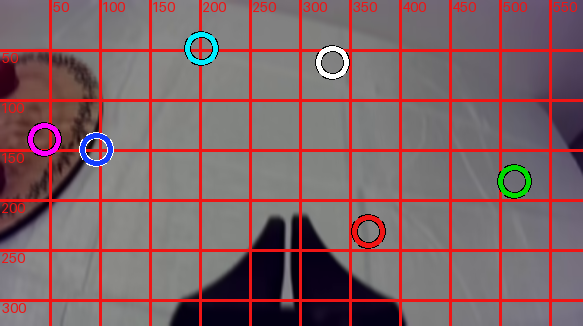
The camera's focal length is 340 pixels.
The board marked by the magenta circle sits 11.6 in from the camera.
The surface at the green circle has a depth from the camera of 17.1 in.
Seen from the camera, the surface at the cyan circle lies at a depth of 18.1 in.
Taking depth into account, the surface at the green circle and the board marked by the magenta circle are 24.5 in apart.
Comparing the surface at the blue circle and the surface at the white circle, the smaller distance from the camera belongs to the surface at the blue circle.
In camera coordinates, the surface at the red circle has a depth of 12.6 in.
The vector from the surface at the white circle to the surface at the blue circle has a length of 14.3 in.
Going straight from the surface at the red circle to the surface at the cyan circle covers 13.6 in.
